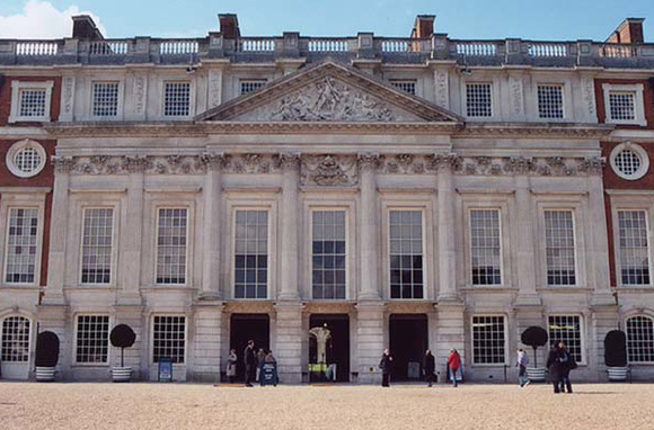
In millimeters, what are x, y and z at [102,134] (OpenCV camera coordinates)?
(-9660, -3462, 32764)

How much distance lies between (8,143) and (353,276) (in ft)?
52.4

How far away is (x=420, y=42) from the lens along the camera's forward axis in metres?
34.5

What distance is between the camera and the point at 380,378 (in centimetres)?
3033

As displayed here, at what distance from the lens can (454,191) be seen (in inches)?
1281

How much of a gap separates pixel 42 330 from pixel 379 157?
1561 centimetres

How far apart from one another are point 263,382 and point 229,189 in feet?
27.3

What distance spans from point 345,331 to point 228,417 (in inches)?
636

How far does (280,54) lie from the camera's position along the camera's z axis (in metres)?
33.7

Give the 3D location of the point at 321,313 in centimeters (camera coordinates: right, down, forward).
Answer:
(-21, 408, 3159)

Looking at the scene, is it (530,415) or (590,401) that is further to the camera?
(590,401)

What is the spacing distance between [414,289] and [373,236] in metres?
2.85

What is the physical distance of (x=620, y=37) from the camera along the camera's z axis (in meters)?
37.4

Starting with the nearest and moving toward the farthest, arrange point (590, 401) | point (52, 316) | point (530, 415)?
point (530, 415) < point (590, 401) < point (52, 316)

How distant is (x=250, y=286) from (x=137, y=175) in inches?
269

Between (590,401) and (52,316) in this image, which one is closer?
(590,401)

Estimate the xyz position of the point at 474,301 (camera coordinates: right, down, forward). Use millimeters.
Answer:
(6120, 3588, 31859)

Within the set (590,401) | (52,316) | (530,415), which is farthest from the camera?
(52,316)

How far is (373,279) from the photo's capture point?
31258 mm

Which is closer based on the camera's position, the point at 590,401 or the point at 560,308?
the point at 590,401

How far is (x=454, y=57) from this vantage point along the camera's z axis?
34.0m

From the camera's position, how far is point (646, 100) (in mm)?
33924

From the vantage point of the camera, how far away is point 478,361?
3150cm
